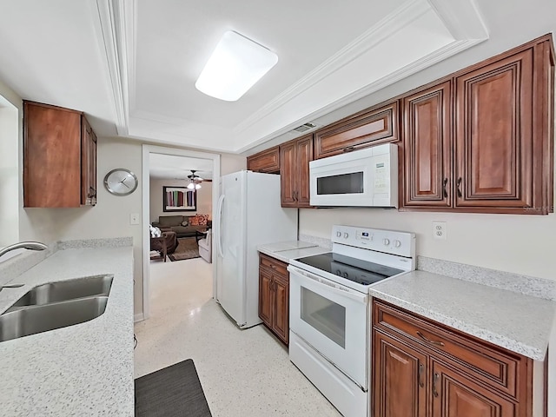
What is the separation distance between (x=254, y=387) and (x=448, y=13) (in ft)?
8.09

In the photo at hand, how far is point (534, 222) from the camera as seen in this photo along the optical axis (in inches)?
49.8

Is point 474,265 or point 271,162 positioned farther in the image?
point 271,162

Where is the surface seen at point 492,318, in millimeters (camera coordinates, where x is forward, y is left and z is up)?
(1026, -926, -475)

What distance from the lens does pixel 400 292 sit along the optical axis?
4.32 ft

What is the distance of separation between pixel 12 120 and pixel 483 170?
9.40 feet

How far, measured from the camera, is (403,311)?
1.25 m

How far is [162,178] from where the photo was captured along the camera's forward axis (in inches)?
335

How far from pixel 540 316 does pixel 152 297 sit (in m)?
3.86

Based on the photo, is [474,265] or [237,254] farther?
[237,254]

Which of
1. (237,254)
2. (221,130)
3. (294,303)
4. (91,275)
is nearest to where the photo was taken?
(91,275)

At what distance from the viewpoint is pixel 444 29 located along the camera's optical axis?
45.6 inches

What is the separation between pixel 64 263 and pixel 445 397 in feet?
8.50

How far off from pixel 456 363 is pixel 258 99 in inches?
92.2

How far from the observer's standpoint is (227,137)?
10.4 ft

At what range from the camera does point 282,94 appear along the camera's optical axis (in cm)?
216

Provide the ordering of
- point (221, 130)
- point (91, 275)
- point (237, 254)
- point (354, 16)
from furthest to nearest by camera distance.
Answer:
point (221, 130)
point (237, 254)
point (91, 275)
point (354, 16)

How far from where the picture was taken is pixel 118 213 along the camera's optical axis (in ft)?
8.63

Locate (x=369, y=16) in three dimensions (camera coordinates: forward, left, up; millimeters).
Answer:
(1278, -494, 1037)

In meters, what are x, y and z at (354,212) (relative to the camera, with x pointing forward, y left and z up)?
(2.26, -0.73, -0.04)

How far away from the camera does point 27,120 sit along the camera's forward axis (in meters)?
1.67

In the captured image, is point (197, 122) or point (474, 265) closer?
point (474, 265)

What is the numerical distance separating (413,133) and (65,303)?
221 cm
